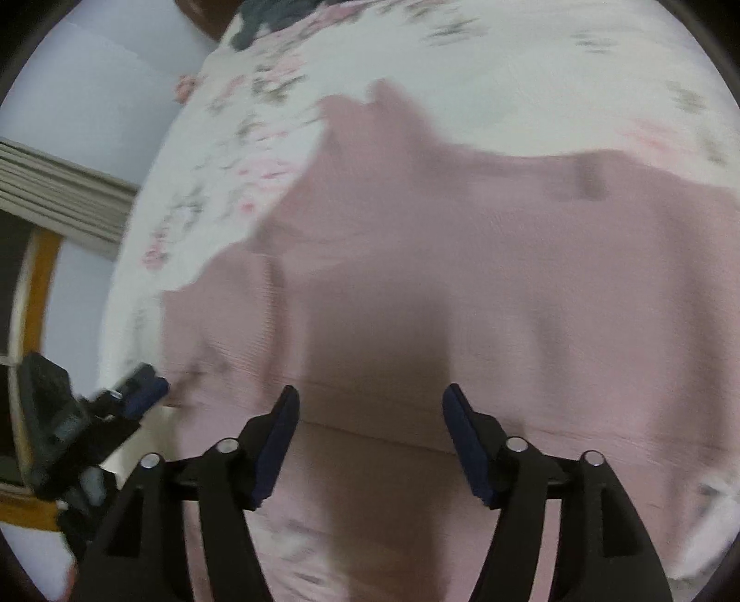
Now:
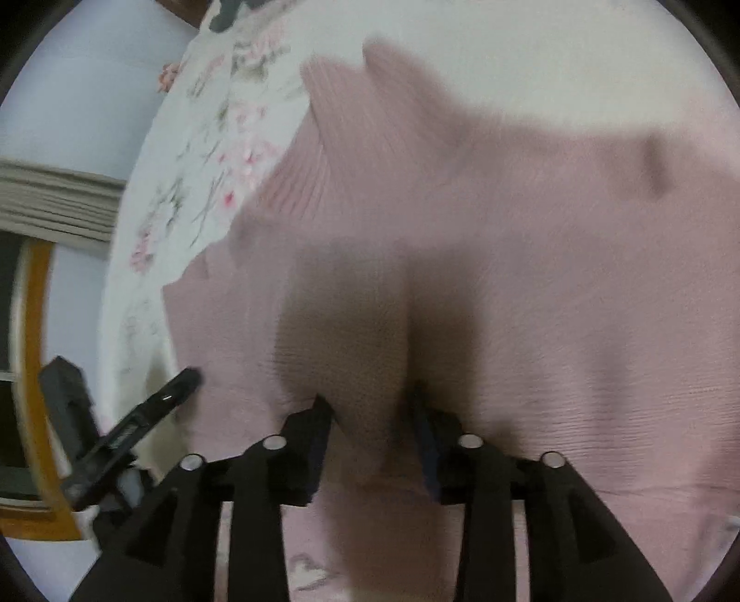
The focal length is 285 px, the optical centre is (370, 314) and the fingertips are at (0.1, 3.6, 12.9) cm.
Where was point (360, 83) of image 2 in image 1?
[368, 116]
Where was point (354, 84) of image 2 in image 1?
[363, 116]
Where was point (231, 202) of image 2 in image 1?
[250, 211]
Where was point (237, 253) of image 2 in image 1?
[254, 253]
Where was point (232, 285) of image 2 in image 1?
[243, 284]
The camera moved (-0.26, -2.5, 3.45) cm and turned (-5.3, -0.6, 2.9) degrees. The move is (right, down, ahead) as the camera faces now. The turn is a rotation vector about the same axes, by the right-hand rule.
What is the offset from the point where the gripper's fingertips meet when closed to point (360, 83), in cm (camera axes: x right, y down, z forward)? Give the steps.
Match in image 1: (368, 116)
Lens distortion: too large to triangulate
Estimated depth ≈ 15.5 cm
Right of the camera ≈ -0.7 cm
Down from the camera ≈ -16.6 cm
From the fingertips = (right, down, depth) − fingertips = (-0.7, -16.6, 15.5) − (0.1, 3.6, 12.9) = (-0.8, -20.2, 2.6) cm
Between the fingers? no
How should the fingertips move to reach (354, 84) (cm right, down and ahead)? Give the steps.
Match in image 1: (363, 116)
Lens distortion: too large to triangulate
Estimated depth ≈ 15.6 cm
Right of the camera ≈ -1.1 cm
Down from the camera ≈ -16.6 cm
From the fingertips = (right, down, depth) − fingertips = (-1.1, -16.6, 15.6) − (0.1, 3.6, 12.9) = (-1.2, -20.2, 2.7) cm
Between the fingers? no
